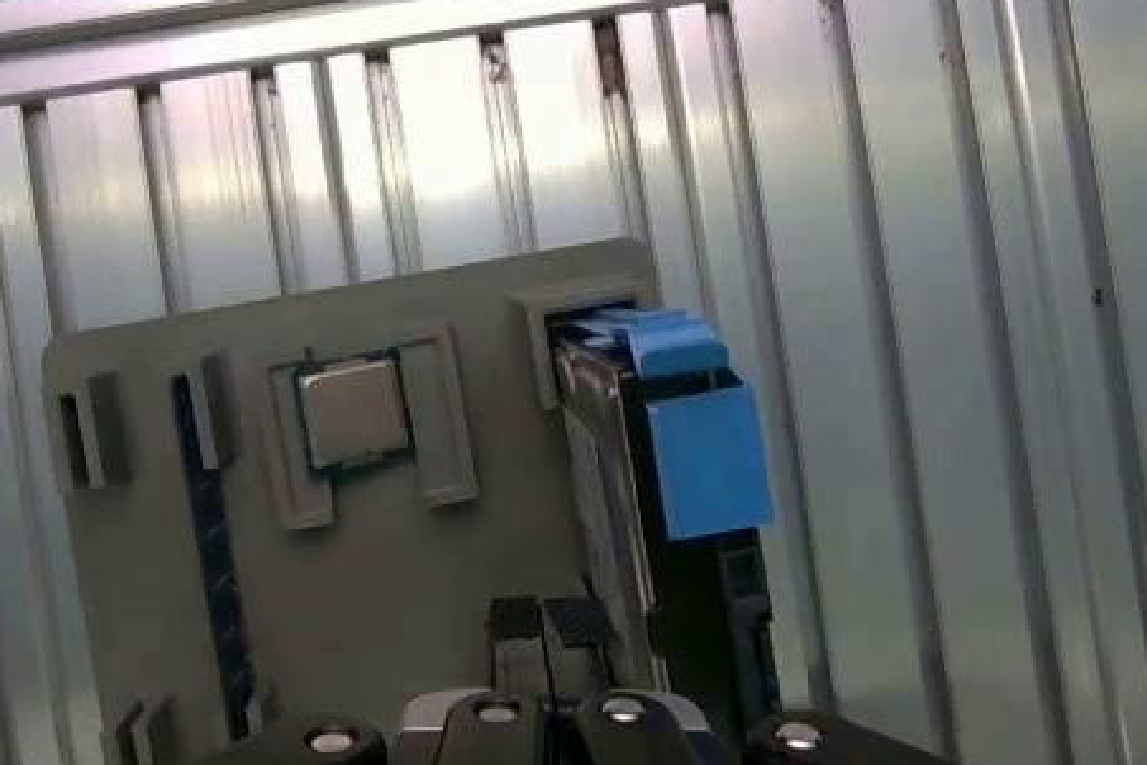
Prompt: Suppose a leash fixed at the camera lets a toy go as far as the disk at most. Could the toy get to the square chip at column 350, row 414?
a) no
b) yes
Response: a)

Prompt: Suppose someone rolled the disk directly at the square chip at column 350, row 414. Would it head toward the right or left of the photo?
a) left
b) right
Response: a)

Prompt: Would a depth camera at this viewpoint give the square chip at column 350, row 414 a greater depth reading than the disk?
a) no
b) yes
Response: b)

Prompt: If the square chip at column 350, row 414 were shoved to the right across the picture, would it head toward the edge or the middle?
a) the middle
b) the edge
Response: a)

